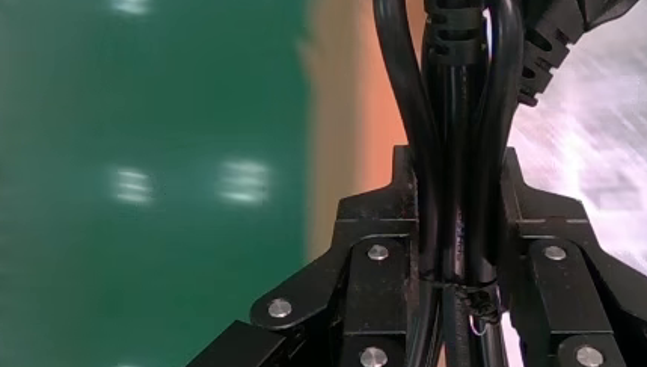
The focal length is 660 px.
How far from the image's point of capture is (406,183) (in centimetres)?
14.7

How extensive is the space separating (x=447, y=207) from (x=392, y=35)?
0.038 m

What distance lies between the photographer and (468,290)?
0.467 feet

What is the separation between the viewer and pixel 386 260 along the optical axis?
0.119 m

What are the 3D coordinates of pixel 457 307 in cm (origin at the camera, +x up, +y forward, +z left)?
(-2.7, 14.1, -2.9)

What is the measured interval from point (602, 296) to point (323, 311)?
0.048 metres

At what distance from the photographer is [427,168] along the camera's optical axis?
138 mm

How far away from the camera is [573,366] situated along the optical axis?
8.8 centimetres

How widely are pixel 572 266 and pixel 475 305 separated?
0.035 m

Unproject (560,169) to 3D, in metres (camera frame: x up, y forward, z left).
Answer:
(0.006, 0.293, -0.110)

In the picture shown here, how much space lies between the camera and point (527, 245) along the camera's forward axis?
12.3 centimetres

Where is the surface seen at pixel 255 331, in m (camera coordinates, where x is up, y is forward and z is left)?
(-0.023, 0.104, 0.010)

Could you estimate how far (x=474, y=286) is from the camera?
0.466 feet

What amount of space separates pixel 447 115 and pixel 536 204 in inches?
1.08

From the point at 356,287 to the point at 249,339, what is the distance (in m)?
0.020

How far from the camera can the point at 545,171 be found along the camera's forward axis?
0.988ft

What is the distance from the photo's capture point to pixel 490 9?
0.411 ft

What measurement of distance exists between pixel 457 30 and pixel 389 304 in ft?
0.179
